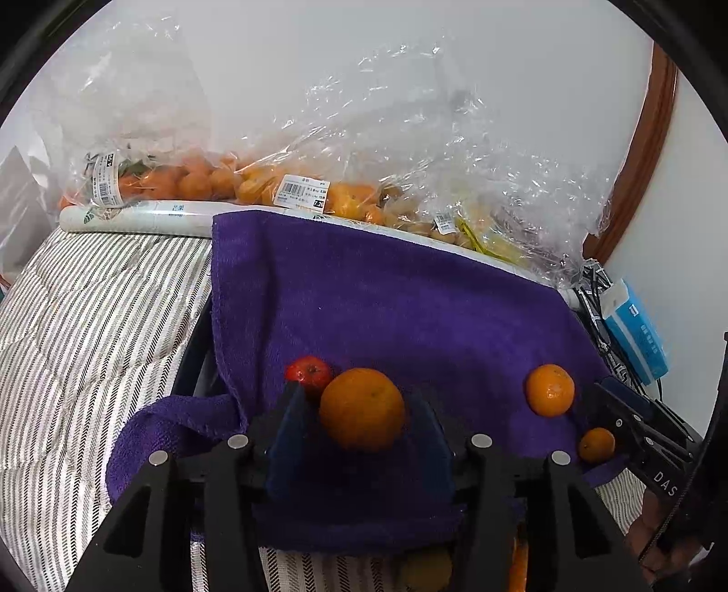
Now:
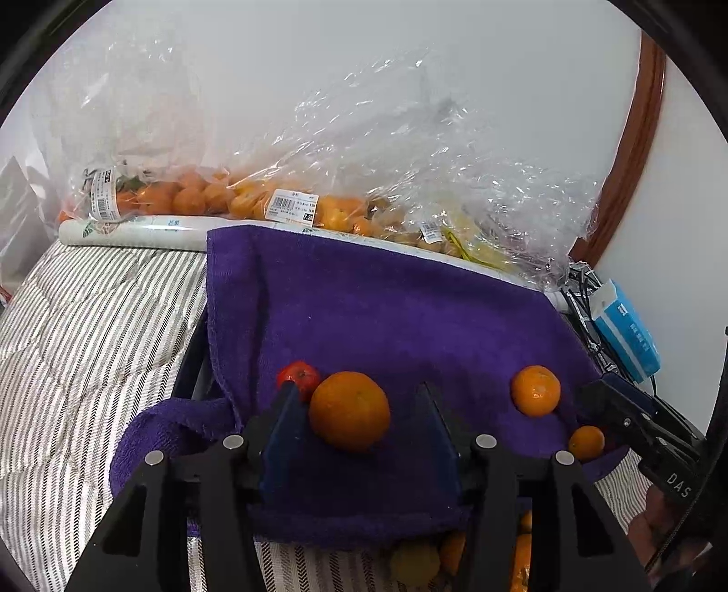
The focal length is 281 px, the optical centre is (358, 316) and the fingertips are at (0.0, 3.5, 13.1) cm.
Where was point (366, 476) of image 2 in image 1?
[376, 478]
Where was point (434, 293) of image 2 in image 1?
[449, 286]
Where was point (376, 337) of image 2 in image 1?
[391, 329]
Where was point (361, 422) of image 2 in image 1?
[374, 422]
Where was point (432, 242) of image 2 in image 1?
[445, 233]
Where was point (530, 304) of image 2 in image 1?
[544, 300]
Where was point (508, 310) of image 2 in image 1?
[522, 306]
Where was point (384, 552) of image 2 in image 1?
[396, 557]
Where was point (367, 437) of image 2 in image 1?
[379, 438]
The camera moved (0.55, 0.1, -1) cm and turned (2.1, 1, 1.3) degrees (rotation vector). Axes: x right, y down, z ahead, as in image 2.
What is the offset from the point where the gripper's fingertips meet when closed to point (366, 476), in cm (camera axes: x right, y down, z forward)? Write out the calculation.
Match in image 1: (376, 478)
Lens distortion: large, but it has little effect on this depth
With the camera's turn undone = (376, 478) rotated by (-2.1, -1, -1.3) degrees = (375, 491)
Shift in y = 491 - 476 = 15 px
Pixels from centre = 491 - 316 = 175 px
Depth = (focal length * move down - pixels from centre * move ahead) / shift = (281 * 0.1 - 175 * (-1)) / 15 = (28.1 - (-175)) / 15 = 203.1 / 15 = 13.5 cm
Right of the camera ≈ 0.4 cm
Down from the camera ≈ 8.7 cm
From the fingertips = (right, down, depth) - fingertips = (0.4, 8.7, 13.5) - (0.0, 3.5, 13.1) = (0.4, 5.2, 0.4) cm
Would the fingertips close on that exact spot? no
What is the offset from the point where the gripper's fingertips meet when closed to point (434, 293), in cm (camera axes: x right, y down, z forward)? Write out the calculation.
Match in image 1: (449, 286)
Lens distortion: small
With the camera's turn undone = (449, 286) rotated by (-2.1, -1, -1.3) degrees = (443, 295)
Shift in x = 443 - 434 = 9 px, too small to triangulate
Estimated depth ≈ 25.3 cm
Right of the camera ≈ 7.0 cm
Down from the camera ≈ -2.1 cm
From the fingertips = (right, down, depth) - fingertips = (7.0, -2.1, 25.3) - (0.0, 3.5, 13.1) = (7.0, -5.6, 12.2) cm
Would the fingertips close on that exact spot? no
